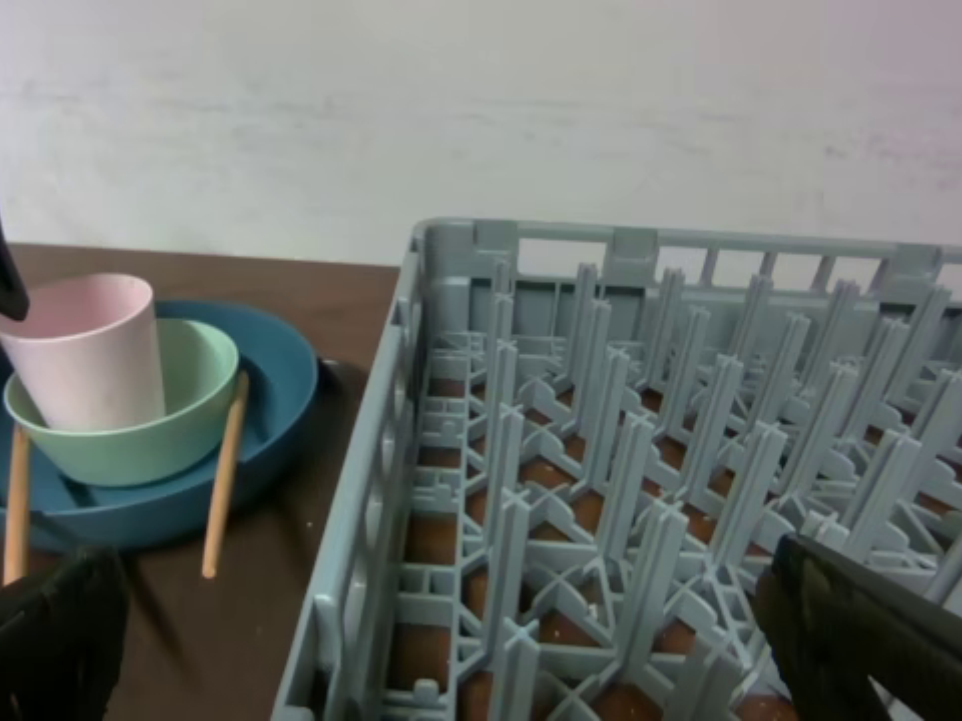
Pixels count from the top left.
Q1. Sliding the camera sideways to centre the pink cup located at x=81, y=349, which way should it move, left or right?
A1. left

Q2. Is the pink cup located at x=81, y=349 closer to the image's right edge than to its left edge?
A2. no

